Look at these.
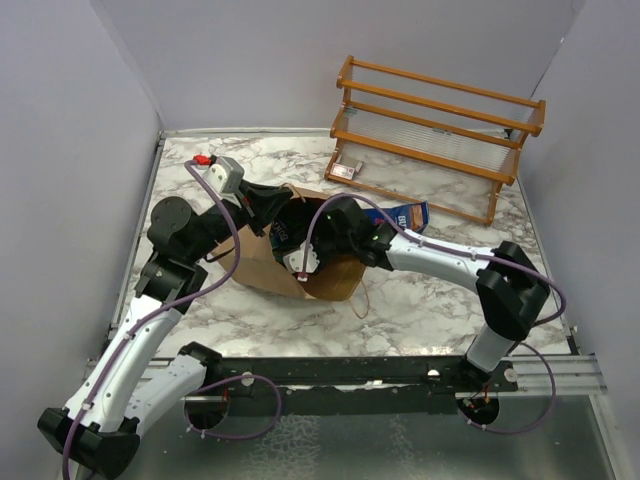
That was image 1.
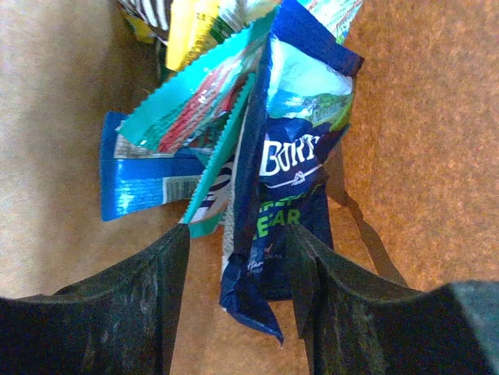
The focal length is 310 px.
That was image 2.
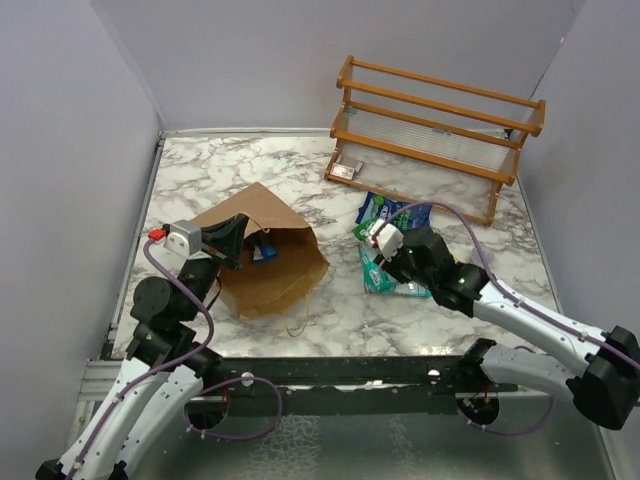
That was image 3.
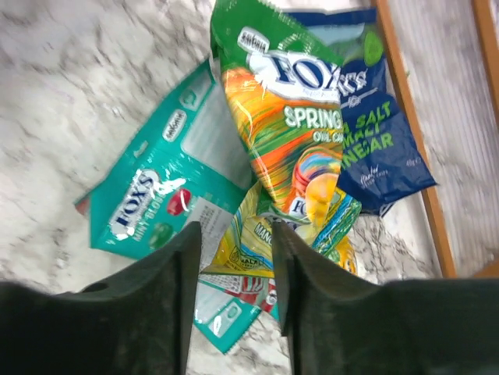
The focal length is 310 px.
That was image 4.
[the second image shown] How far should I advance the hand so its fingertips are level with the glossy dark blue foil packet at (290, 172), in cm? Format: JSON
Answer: {"value_cm": 3.4}
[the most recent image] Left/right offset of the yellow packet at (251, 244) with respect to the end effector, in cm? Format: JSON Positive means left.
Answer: {"left_cm": -0.7}
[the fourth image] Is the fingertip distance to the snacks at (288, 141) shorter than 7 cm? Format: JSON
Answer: {"value": true}
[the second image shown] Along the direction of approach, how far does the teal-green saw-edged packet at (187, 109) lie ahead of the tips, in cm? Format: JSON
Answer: {"value_cm": 4.4}
